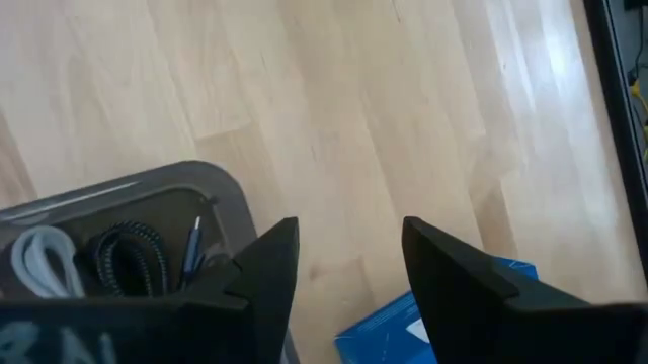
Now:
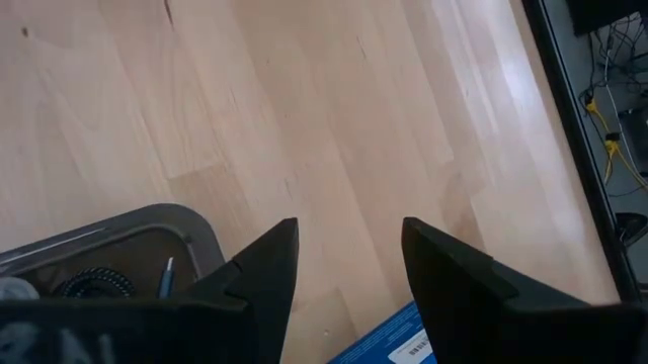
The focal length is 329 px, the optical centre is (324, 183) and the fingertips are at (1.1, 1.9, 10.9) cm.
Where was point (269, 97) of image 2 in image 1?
[299, 61]
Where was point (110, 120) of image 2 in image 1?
[140, 77]
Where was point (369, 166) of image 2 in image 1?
[396, 137]
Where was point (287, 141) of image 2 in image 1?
[315, 107]
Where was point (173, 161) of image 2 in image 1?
[201, 121]
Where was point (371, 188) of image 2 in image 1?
[397, 160]
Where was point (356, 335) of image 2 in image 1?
[375, 305]
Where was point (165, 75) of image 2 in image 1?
[194, 33]
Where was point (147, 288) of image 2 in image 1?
[177, 244]
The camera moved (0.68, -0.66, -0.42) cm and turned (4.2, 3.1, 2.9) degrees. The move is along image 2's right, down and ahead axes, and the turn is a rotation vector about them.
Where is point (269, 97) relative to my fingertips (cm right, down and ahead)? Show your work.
Match in image 1: (299, 61)
Lens distortion: small
With the camera's turn undone = (299, 61) rotated by (-4.2, -3.1, -2.9) degrees = (276, 89)
Disparity in y = 89 - 97 = -8 px, too small to triangulate
Estimated depth ~ 28.0 cm
Right of the camera = (x - centre x) * depth / focal length = (269 - 324) * 28.0 / 329 = -4.7 cm
Down from the camera = (y - centre y) * depth / focal length = (97 - 183) * 28.0 / 329 = -7.3 cm
Offset = (right, down, depth) - fingertips = (-4.7, -7.3, 28.0) - (1.1, 1.9, 10.9) = (-5.8, -9.2, 17.1) cm
Between the fingers? no
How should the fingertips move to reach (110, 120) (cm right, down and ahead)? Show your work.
Match in image 1: (140, 77)
Lens distortion: small, but the shift is too small to rely on once the turn is undone
Estimated depth ~ 22.5 cm
Right of the camera ~ -14.8 cm
Down from the camera ~ -4.3 cm
Offset = (right, down, depth) - fingertips = (-14.8, -4.3, 22.5) - (1.1, 1.9, 10.9) = (-15.9, -6.2, 11.6) cm
Between the fingers? no
